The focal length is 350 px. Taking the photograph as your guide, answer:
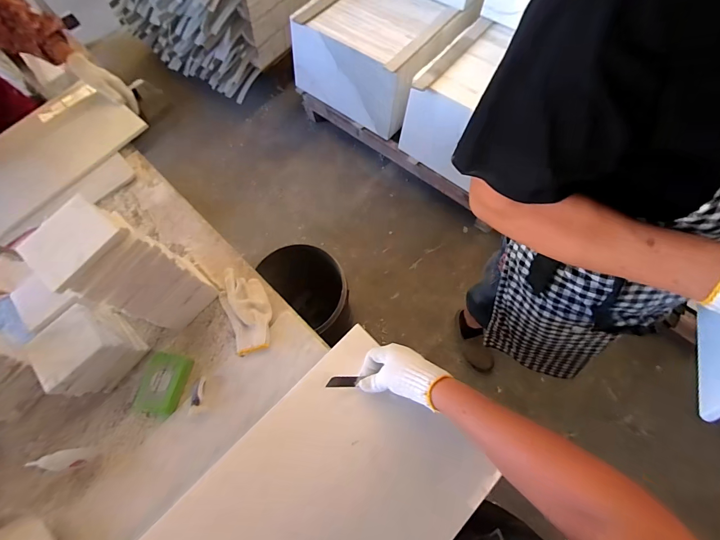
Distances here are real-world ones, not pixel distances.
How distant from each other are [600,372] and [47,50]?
1.94m

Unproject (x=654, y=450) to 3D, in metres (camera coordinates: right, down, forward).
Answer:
(1.035, 0.634, 1.215)

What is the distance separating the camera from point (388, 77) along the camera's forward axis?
1369mm

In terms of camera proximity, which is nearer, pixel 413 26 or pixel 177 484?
pixel 177 484

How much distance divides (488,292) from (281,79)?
1.91m

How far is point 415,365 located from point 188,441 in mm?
385

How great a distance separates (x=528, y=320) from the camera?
0.63m

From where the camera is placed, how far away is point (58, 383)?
1.744 ft

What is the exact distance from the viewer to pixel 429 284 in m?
1.50

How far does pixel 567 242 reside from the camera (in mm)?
354

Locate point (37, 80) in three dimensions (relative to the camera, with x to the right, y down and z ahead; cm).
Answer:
(-173.8, -102.1, 186.3)

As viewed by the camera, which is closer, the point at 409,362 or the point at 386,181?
the point at 409,362

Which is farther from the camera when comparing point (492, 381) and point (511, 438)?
point (492, 381)

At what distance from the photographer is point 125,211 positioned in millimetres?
783

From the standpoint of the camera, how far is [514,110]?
0.30 m

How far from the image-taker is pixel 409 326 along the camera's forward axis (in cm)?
146.7

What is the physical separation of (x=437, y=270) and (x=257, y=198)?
0.95m

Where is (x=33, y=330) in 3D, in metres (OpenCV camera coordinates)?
(-0.559, 0.104, 0.593)

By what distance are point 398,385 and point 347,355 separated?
0.364 feet

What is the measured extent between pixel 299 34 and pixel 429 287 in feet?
4.12

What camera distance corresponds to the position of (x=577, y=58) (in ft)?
0.80

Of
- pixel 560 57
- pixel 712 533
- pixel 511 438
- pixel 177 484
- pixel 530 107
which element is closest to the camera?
pixel 560 57

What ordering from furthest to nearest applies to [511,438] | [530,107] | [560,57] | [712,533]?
[712,533] > [511,438] > [530,107] > [560,57]
